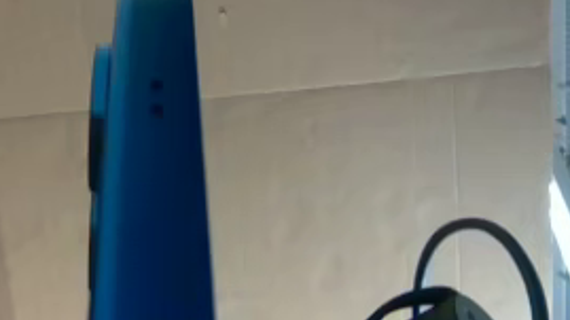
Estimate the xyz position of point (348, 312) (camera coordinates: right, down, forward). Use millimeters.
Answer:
(84, 218, 1039)

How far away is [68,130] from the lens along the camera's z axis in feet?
3.090

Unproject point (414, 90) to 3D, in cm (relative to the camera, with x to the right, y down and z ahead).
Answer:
(16.2, -9.3, 95.4)

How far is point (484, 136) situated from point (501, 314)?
0.855 feet

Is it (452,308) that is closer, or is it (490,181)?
(452,308)

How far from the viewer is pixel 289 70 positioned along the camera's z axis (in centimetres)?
93.5

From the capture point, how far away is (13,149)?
0.945 meters

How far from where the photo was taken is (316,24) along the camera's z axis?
0.920m

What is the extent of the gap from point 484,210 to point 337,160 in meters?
0.208

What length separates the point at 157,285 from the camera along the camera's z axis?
0.072 meters

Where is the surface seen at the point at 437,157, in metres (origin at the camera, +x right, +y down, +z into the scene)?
(0.195, -0.004, 0.984)

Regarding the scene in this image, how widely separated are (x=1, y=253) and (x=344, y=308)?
1.665 ft

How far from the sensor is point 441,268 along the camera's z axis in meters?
1.031

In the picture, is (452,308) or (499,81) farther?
(499,81)

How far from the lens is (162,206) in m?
0.078

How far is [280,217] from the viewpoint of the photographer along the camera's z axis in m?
0.991

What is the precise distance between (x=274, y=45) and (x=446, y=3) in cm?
21.9

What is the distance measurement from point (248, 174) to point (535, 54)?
0.394 meters

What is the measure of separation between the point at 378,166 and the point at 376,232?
0.312 ft

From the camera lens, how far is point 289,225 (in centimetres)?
99.6
